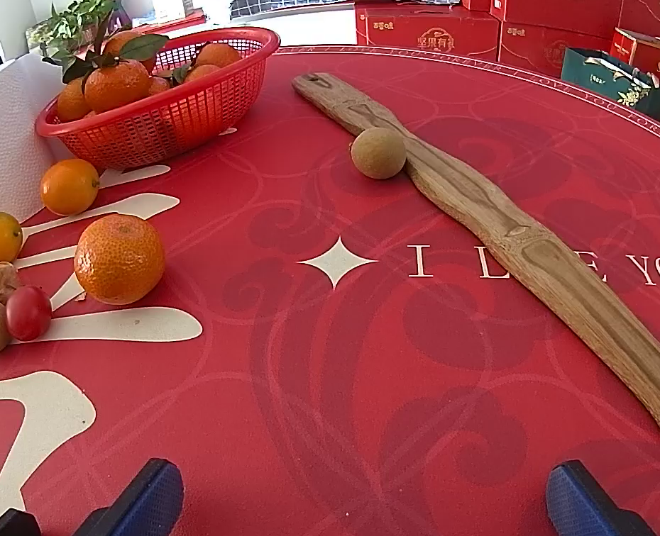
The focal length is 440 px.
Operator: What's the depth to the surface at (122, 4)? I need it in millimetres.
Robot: about 1463mm
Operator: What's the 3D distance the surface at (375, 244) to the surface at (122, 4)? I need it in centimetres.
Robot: about 193.9cm
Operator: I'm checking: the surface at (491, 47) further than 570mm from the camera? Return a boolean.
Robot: true
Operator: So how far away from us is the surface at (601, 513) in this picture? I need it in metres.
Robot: about 0.067m
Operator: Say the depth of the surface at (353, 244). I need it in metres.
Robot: about 0.176m
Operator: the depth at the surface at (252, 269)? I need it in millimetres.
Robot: about 171mm
